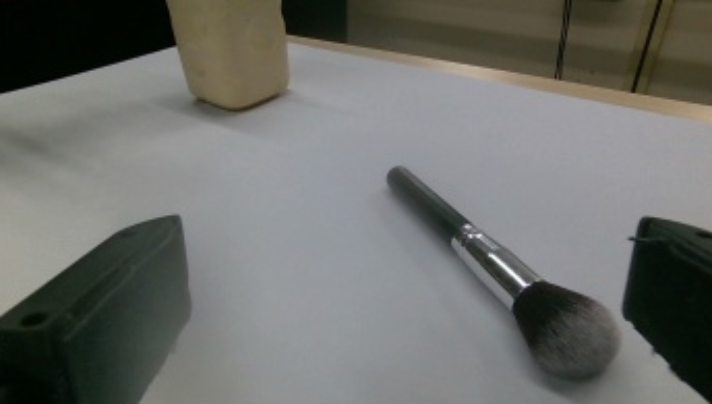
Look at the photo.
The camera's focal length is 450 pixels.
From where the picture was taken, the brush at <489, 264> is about 208 mm away.
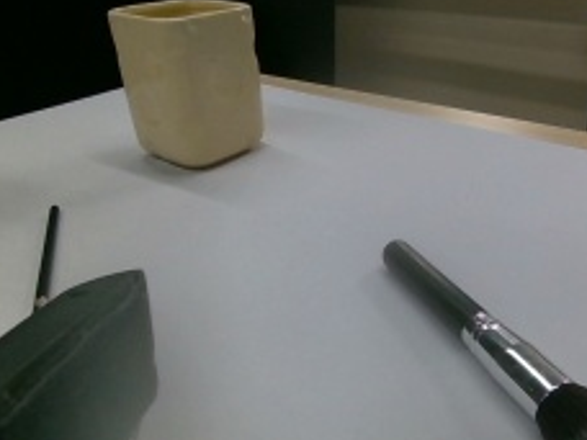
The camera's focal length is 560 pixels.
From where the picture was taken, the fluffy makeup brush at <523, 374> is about 193 mm away.
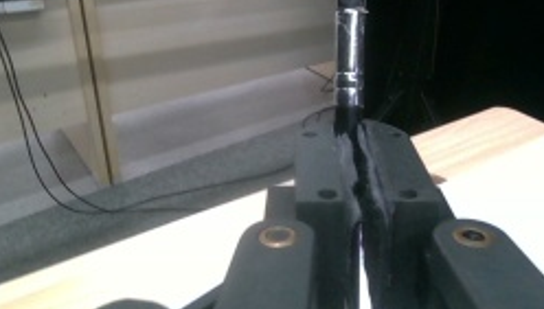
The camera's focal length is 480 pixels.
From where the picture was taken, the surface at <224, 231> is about 422 mm away.
